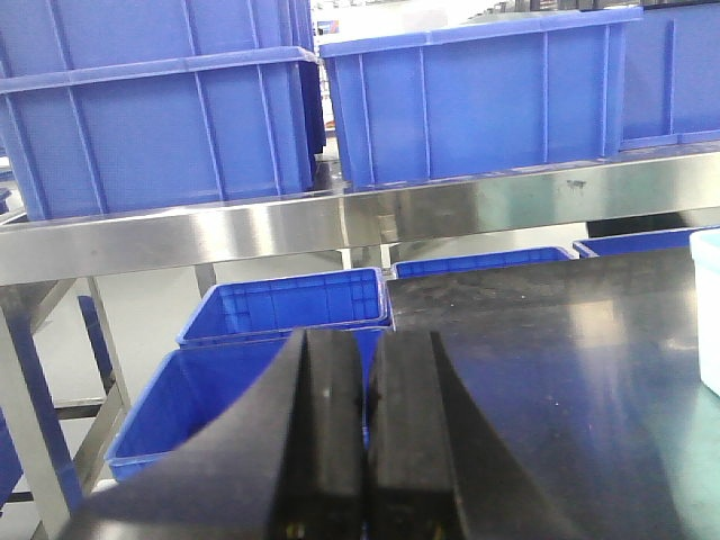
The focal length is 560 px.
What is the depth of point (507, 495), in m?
0.069
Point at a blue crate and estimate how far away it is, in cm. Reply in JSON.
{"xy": [476, 98], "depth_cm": 60.8}
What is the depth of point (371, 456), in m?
0.083
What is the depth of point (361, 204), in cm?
57.7
